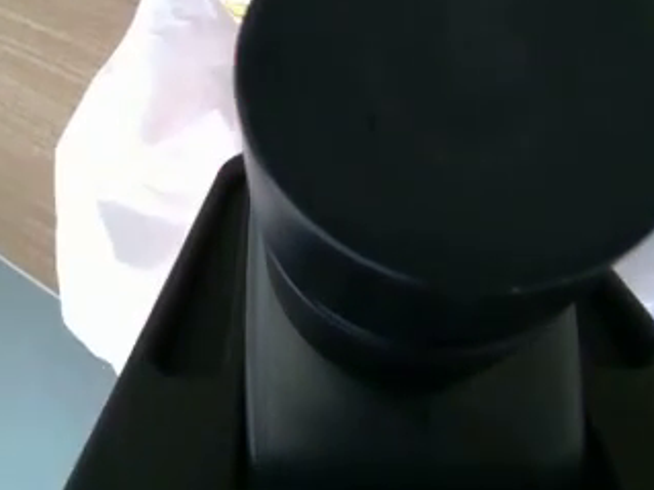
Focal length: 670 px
(1) Is the spot at 150,445 in excess of 6 in from the lens?
Solution: no
(2) What's the z-distance of the spot at 618,331 from the camera in inches?
Solution: 3.6 in
(3) how far apart the spot at 109,482 and the spot at 532,447
[inches]
Solution: 1.7 in
(4) Guess how far the spot at 7,327 is from the lens. [inches]
Solution: 52.0 in
(5) Of the spot at 109,482 and the spot at 560,247, which has the smaller depth?
Solution: the spot at 560,247
(6) What's the depth of the spot at 249,402 in this frame in inches?
Solution: 2.9 in
(7) For this image, determine the depth of the spot at 532,447. [inches]
Solution: 2.7 in
